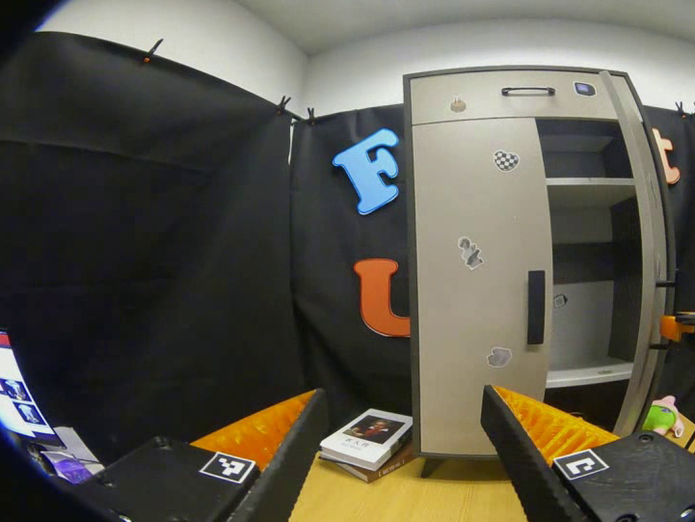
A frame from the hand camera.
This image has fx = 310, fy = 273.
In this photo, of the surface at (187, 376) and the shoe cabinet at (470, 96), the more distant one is the surface at (187, 376).
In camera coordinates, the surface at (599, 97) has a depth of 15.4 in.
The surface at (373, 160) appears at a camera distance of 42.0 in.
